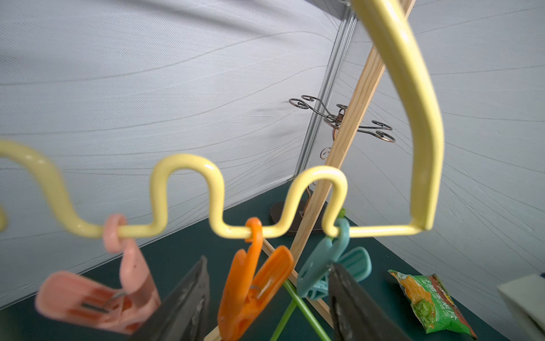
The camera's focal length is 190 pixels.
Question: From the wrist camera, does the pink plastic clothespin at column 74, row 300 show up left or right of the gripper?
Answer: Left

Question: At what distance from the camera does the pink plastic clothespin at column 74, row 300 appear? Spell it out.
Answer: Seventy-four millimetres

